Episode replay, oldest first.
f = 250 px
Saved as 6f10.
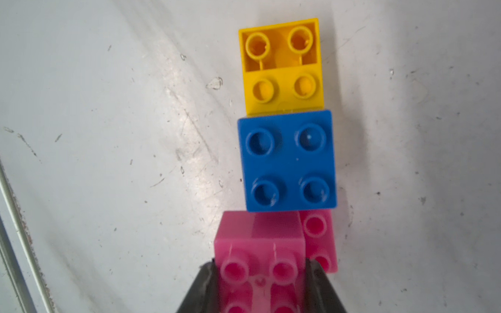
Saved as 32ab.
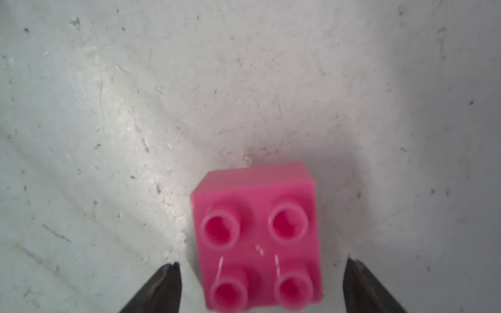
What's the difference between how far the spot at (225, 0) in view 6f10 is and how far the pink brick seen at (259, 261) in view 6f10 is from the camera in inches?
1.2 inches.

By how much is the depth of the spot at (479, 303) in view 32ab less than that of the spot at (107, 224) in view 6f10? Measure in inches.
1.5 inches.

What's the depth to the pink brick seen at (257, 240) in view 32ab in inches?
3.0 inches.

